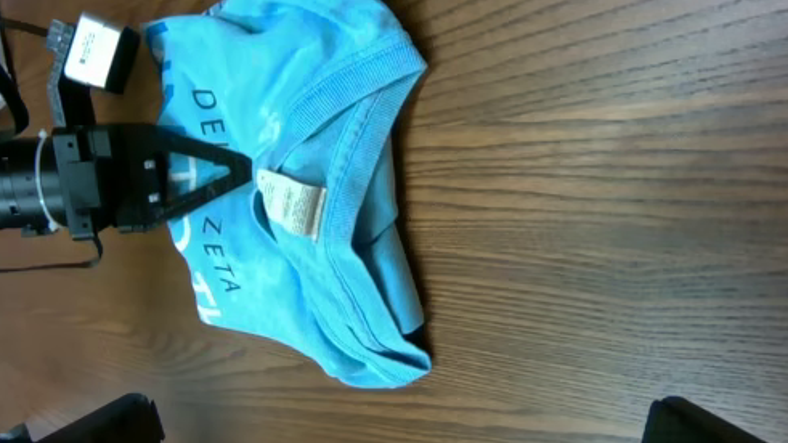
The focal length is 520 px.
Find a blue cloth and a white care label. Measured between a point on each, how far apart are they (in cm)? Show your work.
Blue cloth: pixel (289, 68), depth ≈ 27.3 cm
White care label: pixel (294, 201), depth ≈ 28.2 cm
Difference across the image ≈ 6.9 cm
Depth difference = 28.2 − 27.3 = 0.9 cm
Distance = √(difference across the image² + depth difference²) = √(6.9² + 0.9²) = 7.0 cm
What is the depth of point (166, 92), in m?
0.327
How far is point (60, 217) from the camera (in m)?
0.307
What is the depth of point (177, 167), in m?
0.326
